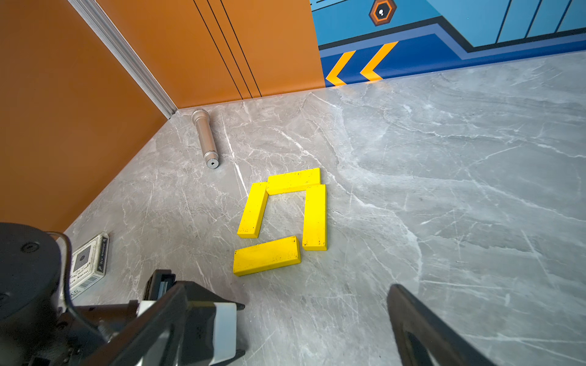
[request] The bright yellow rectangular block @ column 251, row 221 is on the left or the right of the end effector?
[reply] left
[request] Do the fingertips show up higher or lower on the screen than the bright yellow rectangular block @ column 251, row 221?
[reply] lower
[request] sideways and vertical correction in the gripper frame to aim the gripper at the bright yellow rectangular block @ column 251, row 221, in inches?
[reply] 2.2 left, 4.2 down
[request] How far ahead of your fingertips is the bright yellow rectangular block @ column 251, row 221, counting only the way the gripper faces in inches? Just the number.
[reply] 7.4
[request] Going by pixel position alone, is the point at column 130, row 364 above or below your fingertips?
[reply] below
